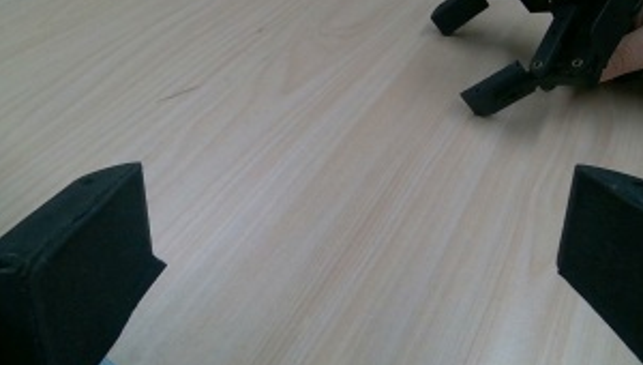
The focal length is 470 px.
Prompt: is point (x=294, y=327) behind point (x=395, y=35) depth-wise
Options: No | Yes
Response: No

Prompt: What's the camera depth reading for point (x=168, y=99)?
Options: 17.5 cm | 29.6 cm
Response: 29.6 cm

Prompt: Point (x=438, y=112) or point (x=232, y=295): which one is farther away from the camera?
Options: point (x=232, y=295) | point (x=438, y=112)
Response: point (x=438, y=112)

